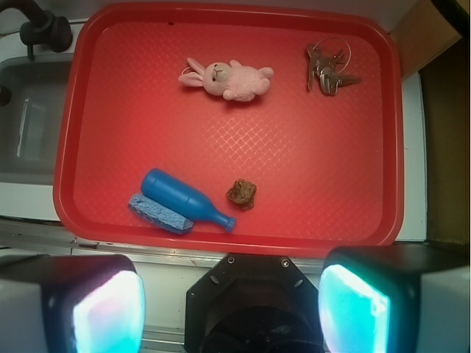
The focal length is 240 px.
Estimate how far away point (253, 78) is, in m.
0.272
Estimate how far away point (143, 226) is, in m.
0.286
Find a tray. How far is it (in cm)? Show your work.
Position in the image: (324, 192)
Edges: (63, 117), (402, 140)
Apparent span = sqrt((402 - 63)^2 + (140 - 117)^2) = 340 px
True span: about 41.4 cm
Depth = focal length * true span / apparent span = 240 * 41.4 / 340 = 29.2 cm
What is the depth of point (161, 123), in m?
0.300
